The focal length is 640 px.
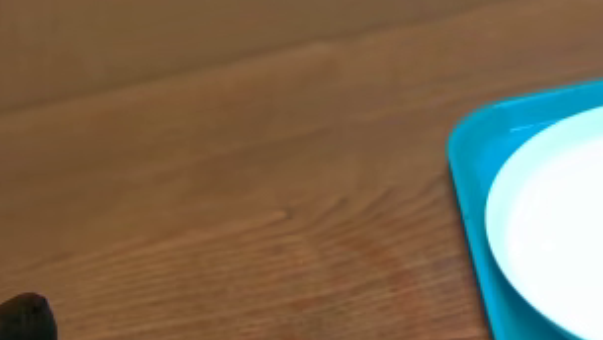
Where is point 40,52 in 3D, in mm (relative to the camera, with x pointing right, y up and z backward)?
(-258, 118, -659)

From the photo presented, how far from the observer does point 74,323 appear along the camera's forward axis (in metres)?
0.388

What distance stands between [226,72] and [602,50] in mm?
338

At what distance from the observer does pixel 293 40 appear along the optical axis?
2.065 ft

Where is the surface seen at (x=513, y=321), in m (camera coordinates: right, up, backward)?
(0.096, -0.068, -0.290)

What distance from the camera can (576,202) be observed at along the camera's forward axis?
1.094 ft

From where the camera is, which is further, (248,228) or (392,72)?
(392,72)

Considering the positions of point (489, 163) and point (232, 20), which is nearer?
point (489, 163)

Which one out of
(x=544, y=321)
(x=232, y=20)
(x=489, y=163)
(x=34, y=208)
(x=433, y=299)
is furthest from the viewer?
(x=232, y=20)

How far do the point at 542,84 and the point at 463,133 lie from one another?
9.7cm

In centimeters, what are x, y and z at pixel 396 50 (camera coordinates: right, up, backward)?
(8.4, 10.5, -55.5)

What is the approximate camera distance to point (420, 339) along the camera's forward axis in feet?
0.996

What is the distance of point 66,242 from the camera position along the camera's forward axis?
458 millimetres

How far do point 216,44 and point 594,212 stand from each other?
419mm

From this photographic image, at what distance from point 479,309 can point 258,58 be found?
0.384 meters

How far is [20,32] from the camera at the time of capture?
64.9cm

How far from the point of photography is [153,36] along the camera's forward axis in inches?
25.16

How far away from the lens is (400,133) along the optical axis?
0.447 m

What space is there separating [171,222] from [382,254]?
0.507ft

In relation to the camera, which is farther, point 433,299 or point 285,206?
point 285,206

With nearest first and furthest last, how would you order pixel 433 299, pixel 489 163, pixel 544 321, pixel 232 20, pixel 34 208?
1. pixel 544 321
2. pixel 433 299
3. pixel 489 163
4. pixel 34 208
5. pixel 232 20

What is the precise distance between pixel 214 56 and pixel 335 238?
324 millimetres

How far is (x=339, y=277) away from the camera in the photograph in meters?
0.352
